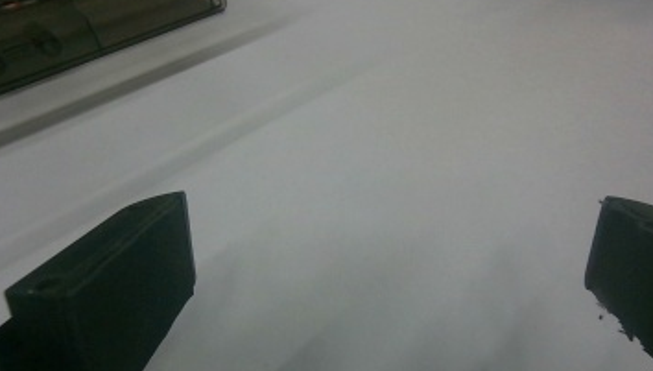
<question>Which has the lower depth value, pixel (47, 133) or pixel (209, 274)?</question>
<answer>pixel (209, 274)</answer>
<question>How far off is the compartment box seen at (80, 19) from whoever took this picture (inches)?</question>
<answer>8.6 inches</answer>
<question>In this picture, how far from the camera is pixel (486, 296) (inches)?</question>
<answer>5.4 inches</answer>
